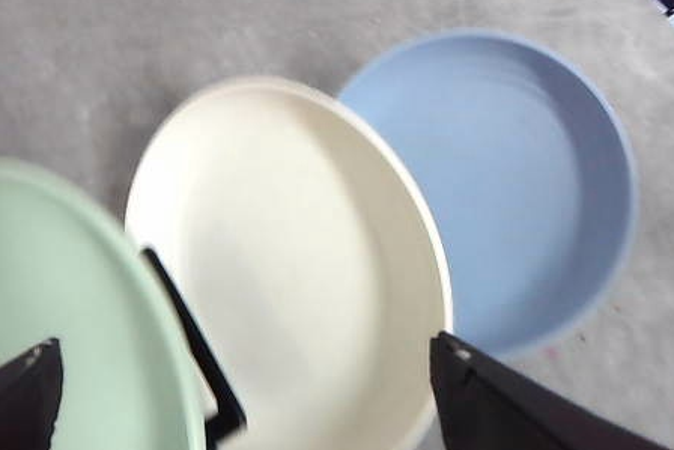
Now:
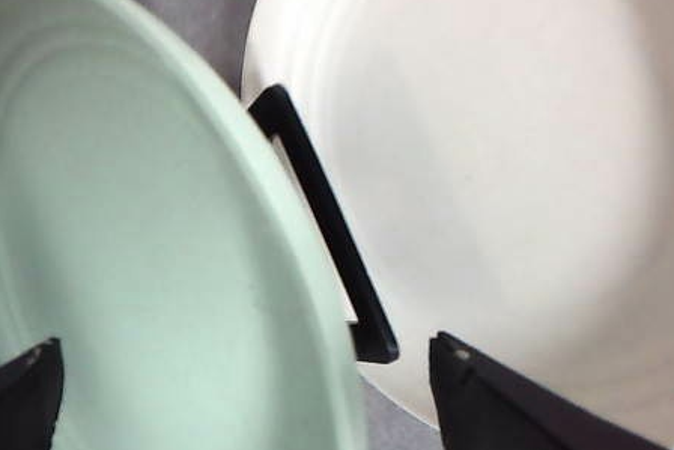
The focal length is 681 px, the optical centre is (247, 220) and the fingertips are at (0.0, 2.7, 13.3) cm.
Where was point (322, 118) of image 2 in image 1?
[182, 271]
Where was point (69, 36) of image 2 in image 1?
[17, 215]
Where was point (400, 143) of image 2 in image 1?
[235, 279]
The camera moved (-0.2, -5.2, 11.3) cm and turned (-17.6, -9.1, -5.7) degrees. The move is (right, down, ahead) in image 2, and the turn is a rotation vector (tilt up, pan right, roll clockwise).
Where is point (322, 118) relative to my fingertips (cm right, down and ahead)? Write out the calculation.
In image 1: (182, 271)
Lens distortion: small
Without the rotation = (182, 271) rotated by (17.6, 9.1, 5.7) degrees = (297, 57)
Shift in y = 57 − 118 = -61 px
Pixels from centre = 57 − 220 = -163 px
Depth = (focal length × move down − pixels from centre × move ahead) / shift = (681 × (-5.2) − (-163) × 11.3) / (-61) = (-3541.2 − (-1841.9)) / (-61) = -1699.3 / (-61) = 27.9 cm
Right of the camera = (x − centre x) × depth / focal length = (322 − 247) × 27.9 / 681 = 3.1 cm
Down from the camera = (y − centre y) × depth / focal length = (118 − 220) × 27.9 / 681 = -4.2 cm
Offset = (right, down, depth) − fingertips = (3.1, -4.2, 27.9) − (0.0, 2.7, 13.3) = (3.1, -6.9, 14.6) cm
If I closed now, would that point be between the fingertips? no
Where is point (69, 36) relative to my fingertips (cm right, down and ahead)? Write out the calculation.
In image 1: (17, 215)
Lens distortion: small
Without the rotation = (17, 215) rotated by (17.6, 9.1, 5.7) degrees = (136, -15)
Shift in x = 136 − 69 = 67 px
Pixels from centre = 136 − 247 = -111 px
Depth = (focal length × move right − pixels from centre × move ahead) / shift = (681 × (-0.2) − (-111) × 11.3) / 67 = (-136.2 − (-1254.3)) / 67 = 1118.1 / 67 = 16.7 cm
Right of the camera = (x − centre x) × depth / focal length = (69 − 247) × 16.7 / 681 = -4.4 cm
Down from the camera = (y − centre y) × depth / focal length = (36 − 220) × 16.7 / 681 = -4.5 cm
Offset = (right, down, depth) − fingertips = (-4.4, -4.5, 16.7) − (0.0, 2.7, 13.3) = (-4.4, -7.2, 3.4) cm
If I closed now, would that point be between the fingertips? no
